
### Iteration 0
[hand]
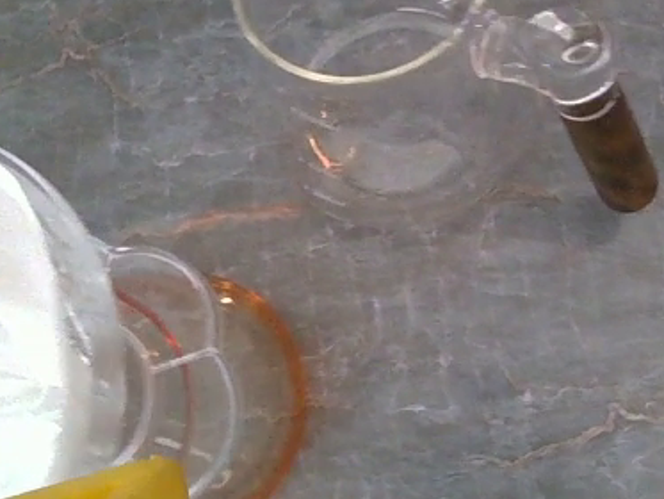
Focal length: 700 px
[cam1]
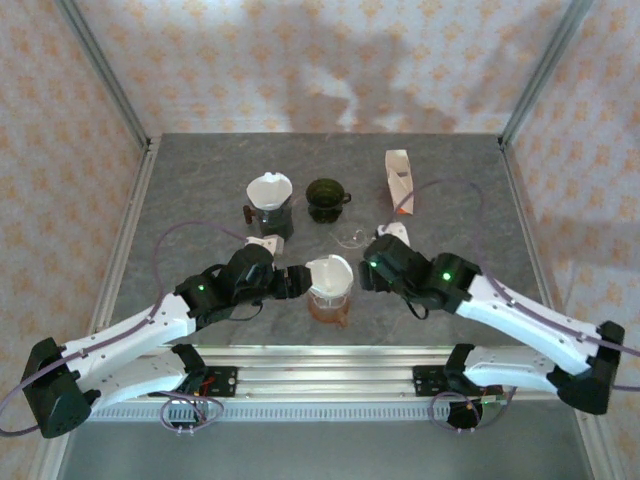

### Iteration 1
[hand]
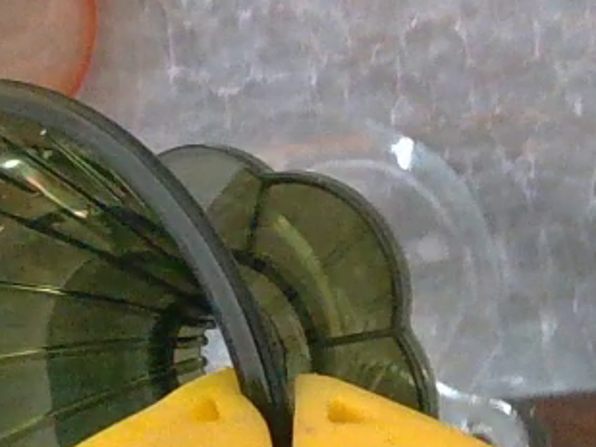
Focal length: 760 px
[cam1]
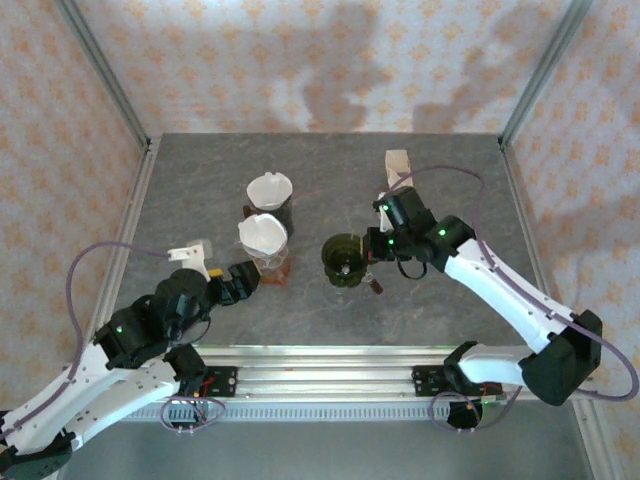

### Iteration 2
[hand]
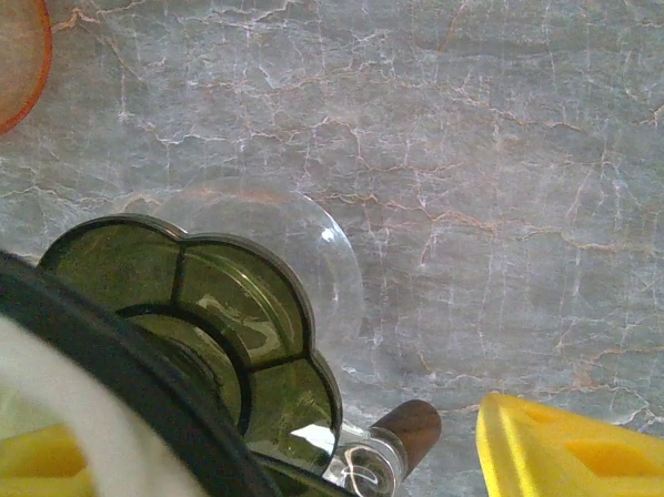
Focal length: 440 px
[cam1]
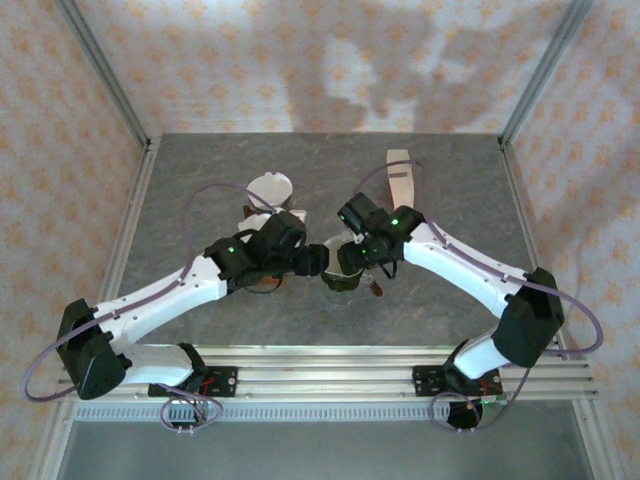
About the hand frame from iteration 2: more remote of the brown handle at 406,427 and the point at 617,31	the point at 617,31
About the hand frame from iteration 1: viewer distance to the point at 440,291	273 mm
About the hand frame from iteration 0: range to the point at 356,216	296 mm
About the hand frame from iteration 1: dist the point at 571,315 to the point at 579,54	87 mm
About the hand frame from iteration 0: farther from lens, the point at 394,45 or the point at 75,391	the point at 394,45
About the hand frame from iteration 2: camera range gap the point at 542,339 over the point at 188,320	112 mm
